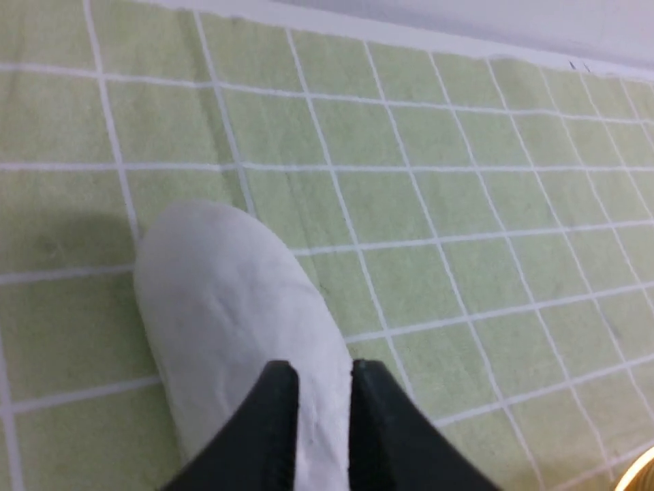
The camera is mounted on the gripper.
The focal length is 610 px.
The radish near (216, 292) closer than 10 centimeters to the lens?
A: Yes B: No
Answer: B
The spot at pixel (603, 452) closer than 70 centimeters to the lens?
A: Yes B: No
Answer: A
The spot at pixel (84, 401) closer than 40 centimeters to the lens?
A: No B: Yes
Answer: B
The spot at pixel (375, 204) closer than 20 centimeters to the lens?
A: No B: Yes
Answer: A
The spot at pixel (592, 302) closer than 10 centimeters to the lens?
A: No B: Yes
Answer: A
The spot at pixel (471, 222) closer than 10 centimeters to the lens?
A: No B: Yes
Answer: A
